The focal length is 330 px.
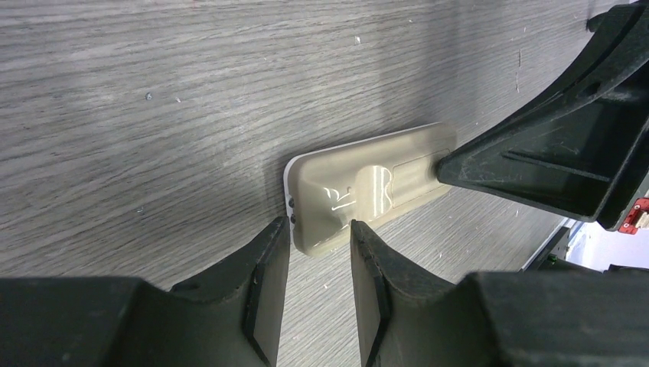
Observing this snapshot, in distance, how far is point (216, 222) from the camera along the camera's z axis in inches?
5.52

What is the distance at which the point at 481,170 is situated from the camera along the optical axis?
7.30 inches

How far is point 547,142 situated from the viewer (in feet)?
0.557

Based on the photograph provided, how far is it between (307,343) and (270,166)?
11.1 cm

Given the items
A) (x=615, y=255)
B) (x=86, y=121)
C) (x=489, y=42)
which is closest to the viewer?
(x=86, y=121)

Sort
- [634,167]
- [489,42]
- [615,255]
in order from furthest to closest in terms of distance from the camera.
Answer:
[615,255] > [489,42] > [634,167]

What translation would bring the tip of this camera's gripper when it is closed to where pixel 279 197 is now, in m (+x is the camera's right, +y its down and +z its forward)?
(-0.018, -0.012, 0.009)

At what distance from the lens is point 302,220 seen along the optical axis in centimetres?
14.2

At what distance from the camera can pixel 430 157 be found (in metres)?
0.190

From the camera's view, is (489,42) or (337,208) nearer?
(337,208)

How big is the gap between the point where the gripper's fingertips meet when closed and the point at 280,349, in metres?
0.082

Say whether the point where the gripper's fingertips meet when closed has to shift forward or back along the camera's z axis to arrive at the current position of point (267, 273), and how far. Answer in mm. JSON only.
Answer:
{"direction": "back", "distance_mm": 61}

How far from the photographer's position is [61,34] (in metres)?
0.096

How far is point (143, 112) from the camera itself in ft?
0.374

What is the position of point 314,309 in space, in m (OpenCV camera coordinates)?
(-0.006, 0.072, 0.191)

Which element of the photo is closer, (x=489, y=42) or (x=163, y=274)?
(x=163, y=274)

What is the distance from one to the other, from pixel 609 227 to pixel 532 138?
2.21 inches

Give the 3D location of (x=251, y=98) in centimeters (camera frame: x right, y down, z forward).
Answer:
(-3.1, -3.6, 13.9)

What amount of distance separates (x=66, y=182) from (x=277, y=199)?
81mm

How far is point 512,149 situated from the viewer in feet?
0.577

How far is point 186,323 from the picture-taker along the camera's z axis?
4.5 centimetres

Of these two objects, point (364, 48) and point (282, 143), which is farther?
point (364, 48)

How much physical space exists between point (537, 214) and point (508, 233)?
0.286 feet

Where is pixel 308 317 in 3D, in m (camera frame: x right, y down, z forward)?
(-0.009, 0.076, 0.189)

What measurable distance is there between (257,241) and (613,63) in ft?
0.561

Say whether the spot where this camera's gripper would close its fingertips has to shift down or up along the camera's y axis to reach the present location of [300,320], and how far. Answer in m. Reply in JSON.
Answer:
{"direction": "down", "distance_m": 0.058}

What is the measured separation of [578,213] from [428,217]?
97mm
